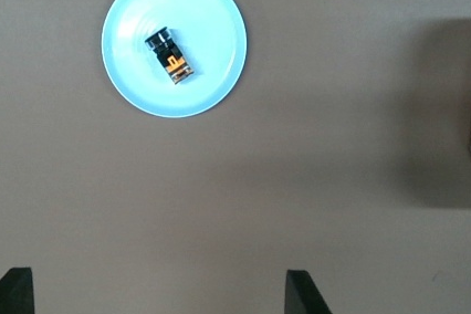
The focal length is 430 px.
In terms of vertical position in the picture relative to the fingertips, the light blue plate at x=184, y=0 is further up.
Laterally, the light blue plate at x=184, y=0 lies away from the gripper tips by 0.7 centimetres right.
